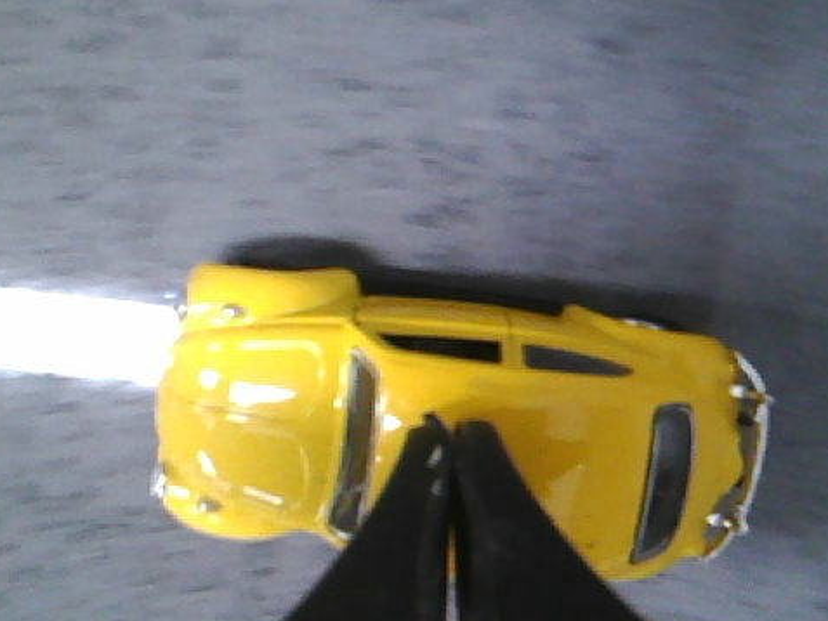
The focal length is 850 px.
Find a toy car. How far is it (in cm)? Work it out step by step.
Pixel: (299, 380)
Endpoints: (159, 389), (763, 454)
Size in the image = sqrt((763 - 159)**2 + (454 - 389)**2) = 607 px
Physical size ~ 9.9 cm
Distance = focal length * physical size / size in the image = 850 * 9.9 / 607 = 13.9 cm
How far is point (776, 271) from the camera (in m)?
0.167
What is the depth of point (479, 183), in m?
0.163
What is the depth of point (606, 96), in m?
0.162
